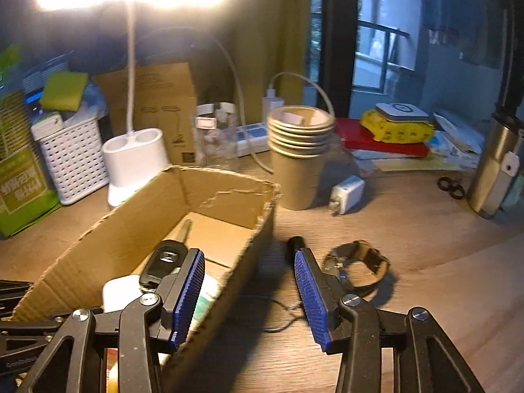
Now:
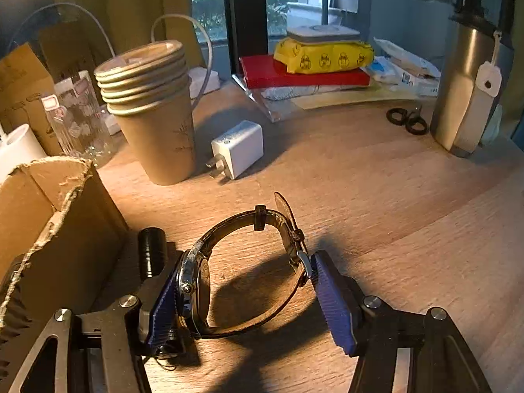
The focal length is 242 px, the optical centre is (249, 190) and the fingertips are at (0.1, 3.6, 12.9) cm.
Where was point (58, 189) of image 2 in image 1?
[210, 195]
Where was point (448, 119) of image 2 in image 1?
[480, 189]
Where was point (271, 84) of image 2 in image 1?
[361, 147]
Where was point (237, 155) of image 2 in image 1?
[349, 199]
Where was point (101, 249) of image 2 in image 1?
[263, 246]
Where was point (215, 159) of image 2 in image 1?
[335, 199]
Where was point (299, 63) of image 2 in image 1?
[383, 134]
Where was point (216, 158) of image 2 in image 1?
[334, 198]
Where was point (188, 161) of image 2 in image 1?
[313, 196]
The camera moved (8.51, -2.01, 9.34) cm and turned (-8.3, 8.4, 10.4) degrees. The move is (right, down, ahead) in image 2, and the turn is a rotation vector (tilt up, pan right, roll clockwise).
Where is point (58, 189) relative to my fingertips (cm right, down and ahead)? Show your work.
In image 1: (210, 195)
Lens distortion: too large to triangulate
Depth: about 16.1 cm
Right of the camera: about -16.7 cm
Down from the camera: about 0.0 cm
From the fingertips = (right, down, depth) - fingertips = (-16.7, 0.0, 16.1) - (0.1, 3.6, 12.9) = (-16.8, -3.6, 3.2) cm
Between the fingers? no
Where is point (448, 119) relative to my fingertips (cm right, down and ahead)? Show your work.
In image 1: (480, 189)
Lens distortion: too large to triangulate
Depth: about 19.4 cm
Right of the camera: about 22.4 cm
Down from the camera: about -8.0 cm
From the fingertips = (right, down, depth) - fingertips = (22.4, -8.0, 19.4) - (0.1, 3.6, 12.9) = (22.3, -11.6, 6.5) cm
Between the fingers? no
